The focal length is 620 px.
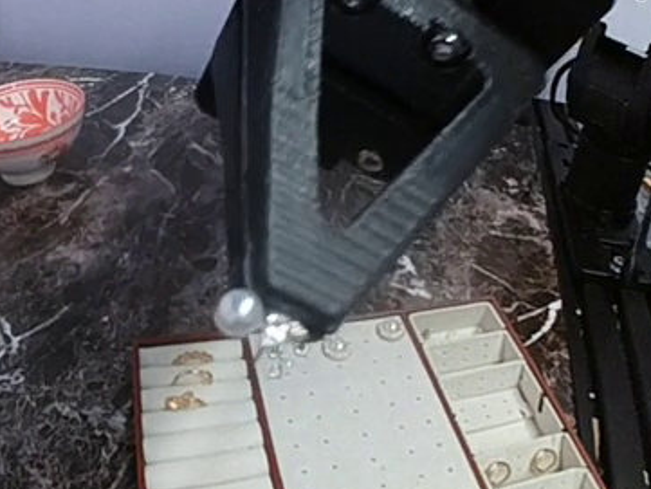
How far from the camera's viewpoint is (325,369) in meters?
0.314

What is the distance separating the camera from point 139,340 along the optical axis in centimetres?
34.9

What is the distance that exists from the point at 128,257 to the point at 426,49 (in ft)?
1.078

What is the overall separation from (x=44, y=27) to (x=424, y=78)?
75.9 cm

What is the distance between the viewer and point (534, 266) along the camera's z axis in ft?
1.412

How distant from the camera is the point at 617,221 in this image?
458 millimetres

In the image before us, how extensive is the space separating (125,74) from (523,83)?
1.976 ft

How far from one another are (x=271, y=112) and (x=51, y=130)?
0.383m

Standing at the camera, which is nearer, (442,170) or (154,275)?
(442,170)

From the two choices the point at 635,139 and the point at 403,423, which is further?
the point at 635,139

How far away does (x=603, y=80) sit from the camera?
1.311ft

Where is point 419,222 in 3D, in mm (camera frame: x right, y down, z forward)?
(16, -4, 104)

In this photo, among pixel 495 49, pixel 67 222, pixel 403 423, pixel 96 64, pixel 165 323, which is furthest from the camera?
pixel 96 64

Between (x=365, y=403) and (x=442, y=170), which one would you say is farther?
(x=365, y=403)

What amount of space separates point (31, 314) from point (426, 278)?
25.8cm

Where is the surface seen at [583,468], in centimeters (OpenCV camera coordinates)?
(12.7, 10.9, 27.2)

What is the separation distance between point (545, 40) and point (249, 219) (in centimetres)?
7.9

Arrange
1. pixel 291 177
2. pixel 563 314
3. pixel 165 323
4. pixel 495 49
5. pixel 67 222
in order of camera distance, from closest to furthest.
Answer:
pixel 291 177 < pixel 495 49 < pixel 165 323 < pixel 563 314 < pixel 67 222

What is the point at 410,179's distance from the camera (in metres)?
0.105

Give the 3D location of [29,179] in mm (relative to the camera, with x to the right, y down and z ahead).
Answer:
(-238, -52, 458)

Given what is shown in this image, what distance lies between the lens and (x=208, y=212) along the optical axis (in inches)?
17.75

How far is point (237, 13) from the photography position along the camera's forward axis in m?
0.126

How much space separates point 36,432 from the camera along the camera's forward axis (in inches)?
11.38
